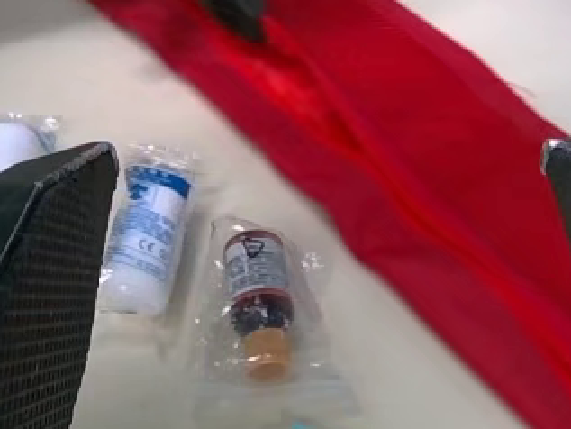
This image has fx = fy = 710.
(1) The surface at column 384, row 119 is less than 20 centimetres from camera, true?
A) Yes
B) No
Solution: B
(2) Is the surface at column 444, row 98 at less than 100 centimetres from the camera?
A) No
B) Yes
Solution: B
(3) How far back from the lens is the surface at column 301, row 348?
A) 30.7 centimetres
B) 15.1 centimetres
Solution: A
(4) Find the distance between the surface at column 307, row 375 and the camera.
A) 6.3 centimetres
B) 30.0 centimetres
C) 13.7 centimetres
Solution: B
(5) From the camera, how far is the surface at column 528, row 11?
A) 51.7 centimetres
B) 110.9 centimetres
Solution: A
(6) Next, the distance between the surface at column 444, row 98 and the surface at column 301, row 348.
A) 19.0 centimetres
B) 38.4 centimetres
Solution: A
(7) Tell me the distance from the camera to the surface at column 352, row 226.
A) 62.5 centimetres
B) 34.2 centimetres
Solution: B
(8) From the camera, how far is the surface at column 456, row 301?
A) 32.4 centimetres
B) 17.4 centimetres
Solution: A
